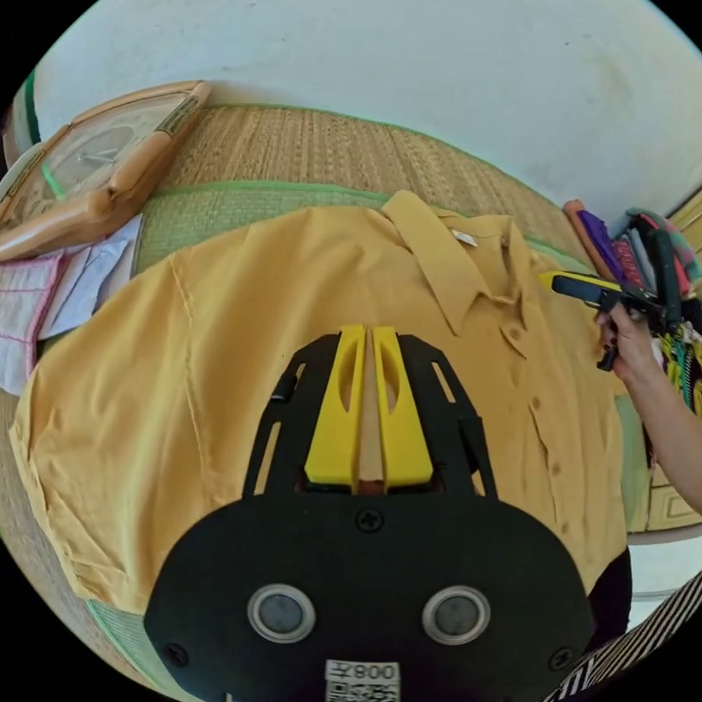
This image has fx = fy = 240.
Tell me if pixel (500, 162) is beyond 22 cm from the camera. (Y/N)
Y.
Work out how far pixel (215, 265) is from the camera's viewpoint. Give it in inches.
~8.7 in.
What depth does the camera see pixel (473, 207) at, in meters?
~0.406 m.
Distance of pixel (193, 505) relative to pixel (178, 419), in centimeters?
~7.1 cm.
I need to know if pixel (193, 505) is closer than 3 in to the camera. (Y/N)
N.
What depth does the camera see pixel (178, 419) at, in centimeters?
~17.0 cm.
